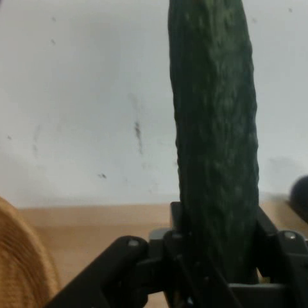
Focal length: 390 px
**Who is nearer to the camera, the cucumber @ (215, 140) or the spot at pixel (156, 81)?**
The cucumber @ (215, 140).

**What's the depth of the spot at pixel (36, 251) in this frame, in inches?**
12.0 in.

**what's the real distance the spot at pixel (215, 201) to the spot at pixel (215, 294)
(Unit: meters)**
0.044 m.

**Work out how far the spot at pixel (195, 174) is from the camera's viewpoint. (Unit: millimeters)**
140 mm.

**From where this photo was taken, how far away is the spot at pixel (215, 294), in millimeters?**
98 mm.

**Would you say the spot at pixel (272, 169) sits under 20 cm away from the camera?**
No.

